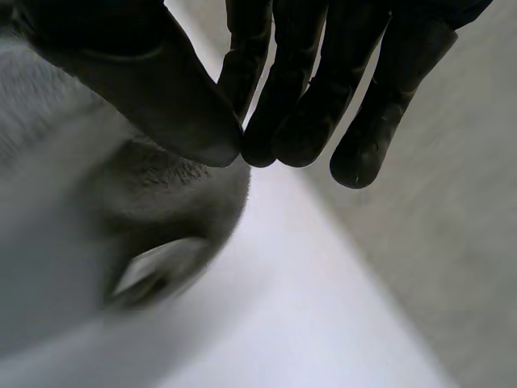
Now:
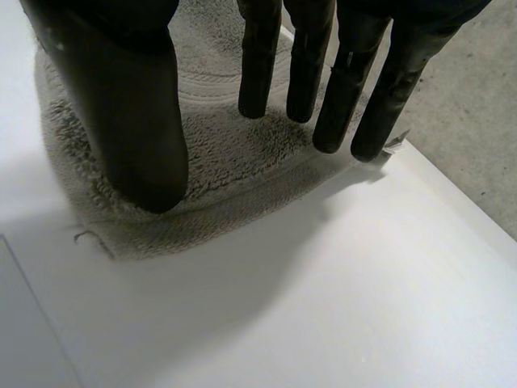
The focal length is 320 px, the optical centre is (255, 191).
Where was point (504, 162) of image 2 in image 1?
[421, 274]
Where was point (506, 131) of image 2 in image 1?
[424, 250]
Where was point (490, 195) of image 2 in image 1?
[409, 298]
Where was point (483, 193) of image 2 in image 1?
[404, 295]
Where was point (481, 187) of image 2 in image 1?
[402, 290]
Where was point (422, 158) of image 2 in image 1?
[360, 259]
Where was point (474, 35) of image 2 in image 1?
[408, 171]
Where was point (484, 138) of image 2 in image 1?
[408, 252]
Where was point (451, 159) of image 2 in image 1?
[383, 262]
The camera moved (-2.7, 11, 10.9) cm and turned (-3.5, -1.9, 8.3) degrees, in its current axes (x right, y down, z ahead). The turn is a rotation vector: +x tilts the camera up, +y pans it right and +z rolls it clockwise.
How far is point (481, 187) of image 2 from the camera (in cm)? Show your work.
In image 1: (402, 290)
Lens distortion: small
Without the rotation = (402, 290) rotated by (3.5, 1.9, -8.3) degrees = (424, 248)
Shift in y = 248 - 187 = 61 px
Pixels from centre = 248 - 191 = 57 px
Depth = (focal length × move down - pixels from centre × move ahead) / shift = (320 × 11 - 57 × 10.9) / 61 = (3520 - 621.3) / 61 = 2898.7 / 61 = 47.5 cm
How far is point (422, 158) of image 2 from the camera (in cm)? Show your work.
In image 1: (360, 259)
Lens distortion: small
Without the rotation = (360, 259) rotated by (3.5, 1.9, -8.3) degrees = (378, 223)
Shift in y = 223 - 158 = 65 px
Pixels from centre = 223 - 191 = 32 px
Depth = (focal length × move down - pixels from centre × move ahead) / shift = (320 × 11 - 32 × 10.9) / 65 = (3520 - 348.8) / 65 = 3171.2 / 65 = 48.8 cm
